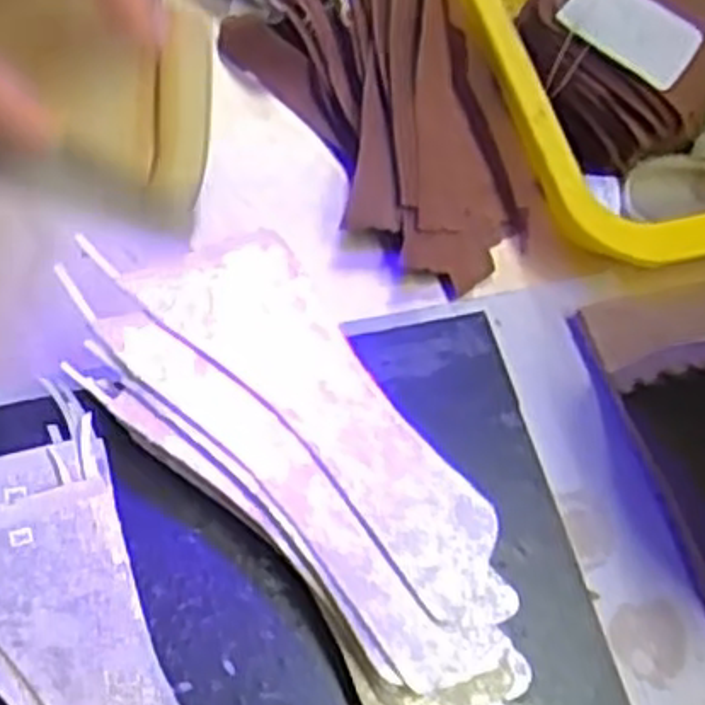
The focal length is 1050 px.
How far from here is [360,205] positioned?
0.47 m

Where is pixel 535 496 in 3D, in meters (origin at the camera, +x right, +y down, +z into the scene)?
(0.065, 0.052, 0.401)

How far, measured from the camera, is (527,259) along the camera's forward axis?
49.5cm

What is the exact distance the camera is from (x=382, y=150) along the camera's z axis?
0.47 m

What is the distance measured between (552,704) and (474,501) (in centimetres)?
7.2

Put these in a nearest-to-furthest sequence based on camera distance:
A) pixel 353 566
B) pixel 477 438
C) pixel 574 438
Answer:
pixel 353 566 < pixel 477 438 < pixel 574 438

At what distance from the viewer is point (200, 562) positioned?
36.5cm

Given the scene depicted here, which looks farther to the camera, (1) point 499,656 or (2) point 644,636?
(2) point 644,636

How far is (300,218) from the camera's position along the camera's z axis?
0.48m

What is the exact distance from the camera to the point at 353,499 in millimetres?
361

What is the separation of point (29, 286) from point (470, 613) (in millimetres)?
229

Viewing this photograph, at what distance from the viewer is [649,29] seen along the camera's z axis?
1.513 feet

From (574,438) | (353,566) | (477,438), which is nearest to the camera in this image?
(353,566)

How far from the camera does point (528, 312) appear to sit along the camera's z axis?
0.48 m

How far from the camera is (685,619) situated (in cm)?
43.7

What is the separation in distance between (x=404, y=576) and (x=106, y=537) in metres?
0.10

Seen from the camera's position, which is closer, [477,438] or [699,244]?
[477,438]

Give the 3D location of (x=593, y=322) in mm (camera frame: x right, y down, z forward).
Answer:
(102, -13, 478)

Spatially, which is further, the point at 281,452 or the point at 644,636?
the point at 644,636

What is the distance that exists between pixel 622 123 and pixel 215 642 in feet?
0.94

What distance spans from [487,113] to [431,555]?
24.5cm

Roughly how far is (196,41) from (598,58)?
0.29 m

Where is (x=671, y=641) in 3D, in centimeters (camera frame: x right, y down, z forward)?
(12.0, 11.1, 43.4)
